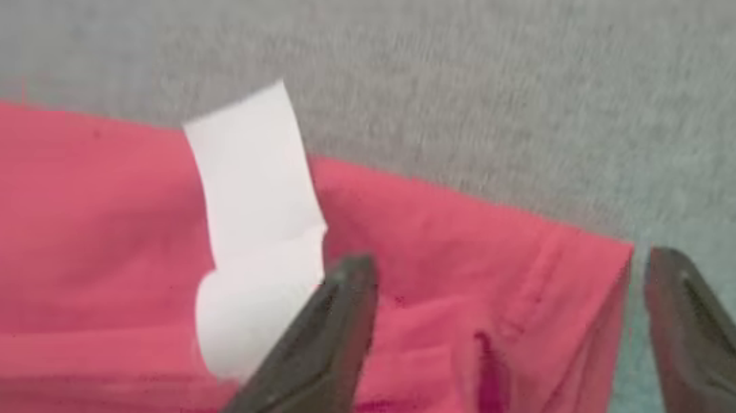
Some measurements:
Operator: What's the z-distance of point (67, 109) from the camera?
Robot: 20.1 centimeters
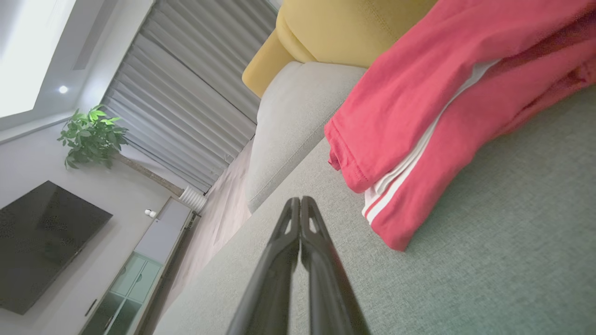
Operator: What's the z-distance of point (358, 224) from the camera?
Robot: 22.2 centimeters
